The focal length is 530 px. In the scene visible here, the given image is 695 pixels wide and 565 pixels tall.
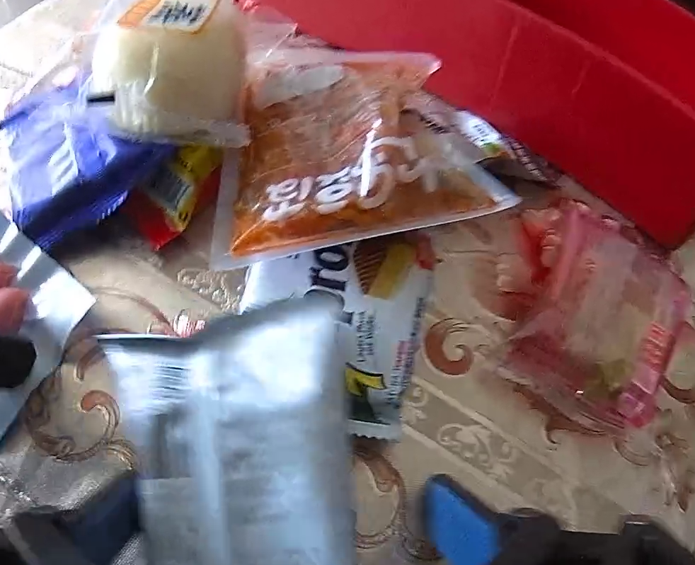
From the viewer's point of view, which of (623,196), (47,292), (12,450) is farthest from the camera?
(623,196)

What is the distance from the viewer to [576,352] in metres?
0.16

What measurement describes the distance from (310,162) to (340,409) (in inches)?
3.19

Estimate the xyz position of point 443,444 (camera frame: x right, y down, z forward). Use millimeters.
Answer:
(32, 52, 164)

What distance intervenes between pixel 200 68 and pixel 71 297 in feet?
0.29

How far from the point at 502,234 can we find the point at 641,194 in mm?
77

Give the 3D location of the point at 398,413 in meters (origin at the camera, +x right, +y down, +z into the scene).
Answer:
(0.016, 0.038, 0.154)

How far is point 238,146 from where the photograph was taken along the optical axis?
0.17 meters

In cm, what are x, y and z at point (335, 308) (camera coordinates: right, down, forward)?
(-0.3, 0.8, 15.6)

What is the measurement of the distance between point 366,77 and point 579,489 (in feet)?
0.54

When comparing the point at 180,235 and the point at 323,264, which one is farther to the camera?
the point at 180,235

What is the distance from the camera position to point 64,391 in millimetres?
158

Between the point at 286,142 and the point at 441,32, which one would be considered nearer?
the point at 286,142

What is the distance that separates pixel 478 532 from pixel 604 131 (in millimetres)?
190

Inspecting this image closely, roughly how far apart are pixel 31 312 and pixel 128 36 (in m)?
0.10

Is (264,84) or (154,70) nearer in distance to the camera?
(154,70)

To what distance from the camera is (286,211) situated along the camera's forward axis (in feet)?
0.51

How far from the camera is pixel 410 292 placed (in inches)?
6.61

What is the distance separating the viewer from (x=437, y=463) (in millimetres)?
160

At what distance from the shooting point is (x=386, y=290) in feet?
0.55

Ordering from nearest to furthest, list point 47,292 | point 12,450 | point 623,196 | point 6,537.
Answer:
point 6,537
point 12,450
point 47,292
point 623,196

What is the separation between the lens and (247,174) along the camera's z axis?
6.68 inches

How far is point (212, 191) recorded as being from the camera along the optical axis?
0.20 m
